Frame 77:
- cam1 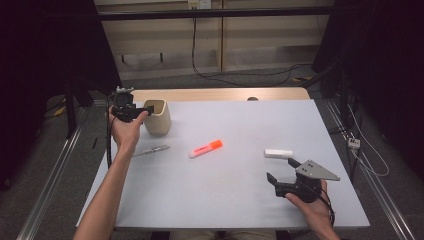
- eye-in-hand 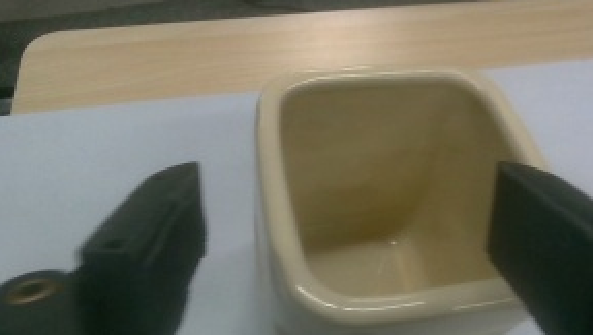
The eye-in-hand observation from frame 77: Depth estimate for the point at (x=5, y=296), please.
65 mm

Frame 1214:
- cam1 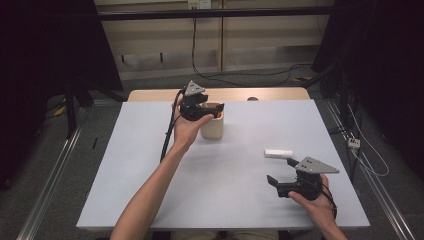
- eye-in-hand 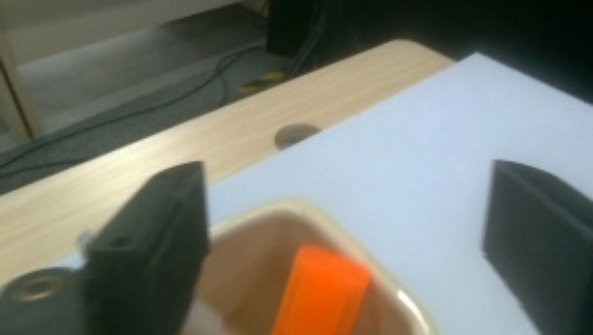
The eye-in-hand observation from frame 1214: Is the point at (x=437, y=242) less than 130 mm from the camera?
no

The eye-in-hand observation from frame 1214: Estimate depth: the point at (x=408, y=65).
510 mm

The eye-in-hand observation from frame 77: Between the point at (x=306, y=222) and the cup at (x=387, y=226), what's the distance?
41 mm

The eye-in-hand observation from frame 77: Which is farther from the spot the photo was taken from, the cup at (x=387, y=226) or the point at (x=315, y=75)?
the cup at (x=387, y=226)

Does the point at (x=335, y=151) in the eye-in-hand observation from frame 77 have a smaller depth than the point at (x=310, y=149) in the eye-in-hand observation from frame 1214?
yes

